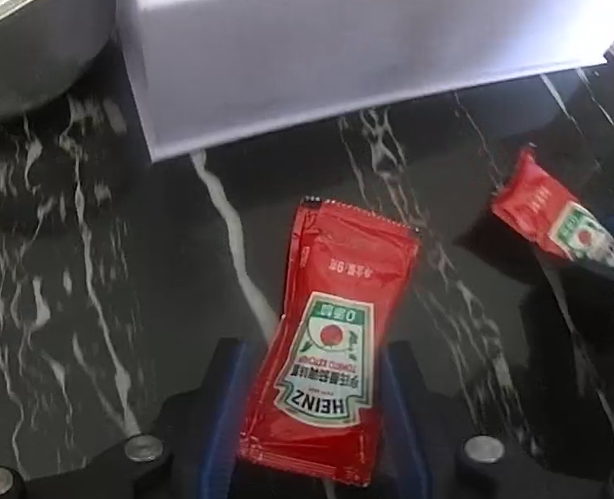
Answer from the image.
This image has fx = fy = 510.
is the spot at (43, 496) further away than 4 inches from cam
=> No
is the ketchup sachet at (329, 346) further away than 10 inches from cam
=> No
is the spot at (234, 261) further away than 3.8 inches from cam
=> Yes
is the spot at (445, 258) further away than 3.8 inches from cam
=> Yes
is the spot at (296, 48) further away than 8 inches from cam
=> No
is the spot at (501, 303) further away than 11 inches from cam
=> No
